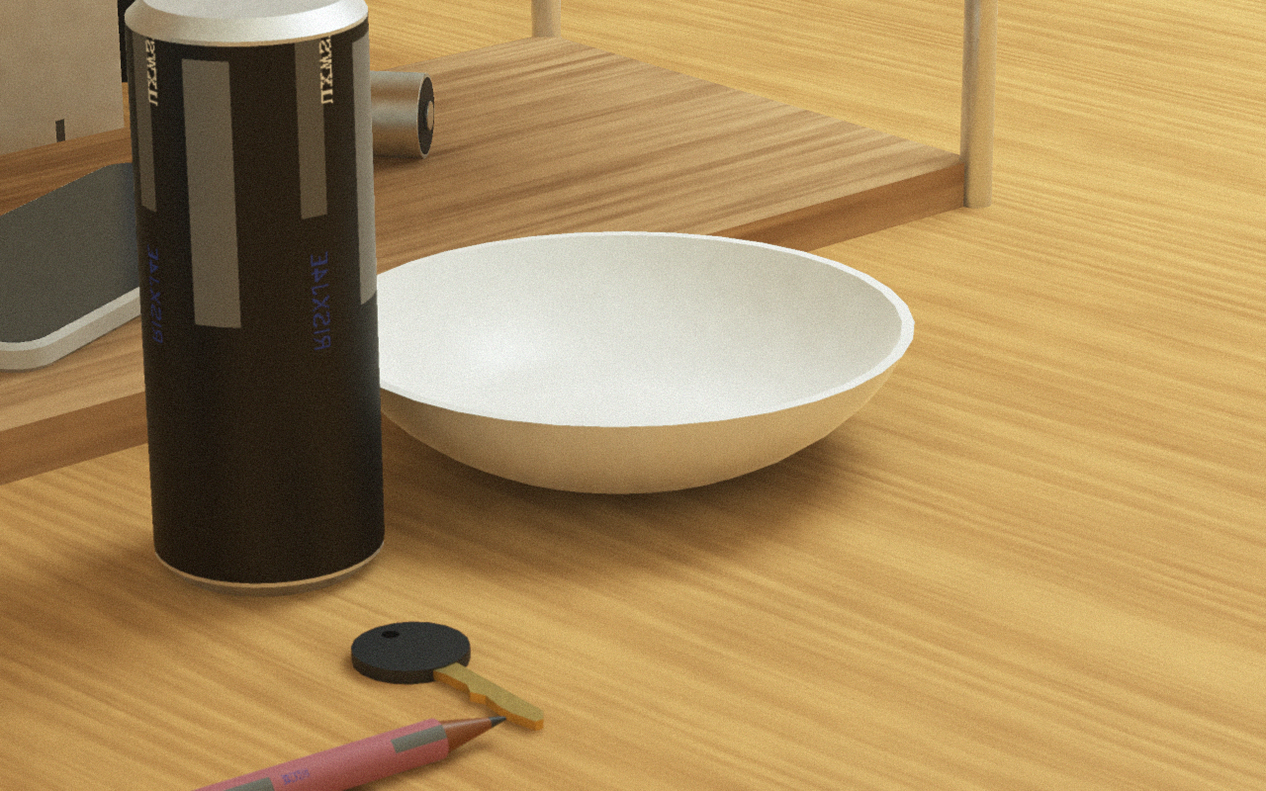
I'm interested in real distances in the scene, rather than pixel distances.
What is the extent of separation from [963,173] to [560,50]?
0.596ft

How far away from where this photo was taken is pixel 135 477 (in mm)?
867

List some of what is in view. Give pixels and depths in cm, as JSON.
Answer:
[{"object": "bowl", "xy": [630, 356], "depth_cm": 92.6}, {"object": "can", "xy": [257, 289], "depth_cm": 76.9}]

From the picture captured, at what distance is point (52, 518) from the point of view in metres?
0.84

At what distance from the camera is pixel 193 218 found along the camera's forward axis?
30.12 inches

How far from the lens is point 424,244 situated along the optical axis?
99.4 centimetres

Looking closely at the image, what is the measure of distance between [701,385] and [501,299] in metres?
0.06

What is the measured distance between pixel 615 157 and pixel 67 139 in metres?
0.18

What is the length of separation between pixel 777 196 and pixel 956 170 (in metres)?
0.06

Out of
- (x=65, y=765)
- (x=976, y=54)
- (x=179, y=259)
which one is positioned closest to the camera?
(x=65, y=765)

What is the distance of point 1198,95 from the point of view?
1.19 metres

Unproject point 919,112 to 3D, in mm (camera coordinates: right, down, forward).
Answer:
(95, -94, 1168)

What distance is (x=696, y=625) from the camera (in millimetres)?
783

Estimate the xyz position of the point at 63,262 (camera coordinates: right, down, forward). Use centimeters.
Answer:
(-15.4, -3.6, 95.4)

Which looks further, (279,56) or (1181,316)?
(1181,316)

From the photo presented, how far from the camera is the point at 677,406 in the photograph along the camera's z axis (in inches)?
35.42

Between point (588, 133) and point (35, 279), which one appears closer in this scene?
point (35, 279)

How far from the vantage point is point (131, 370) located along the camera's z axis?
89.8 cm
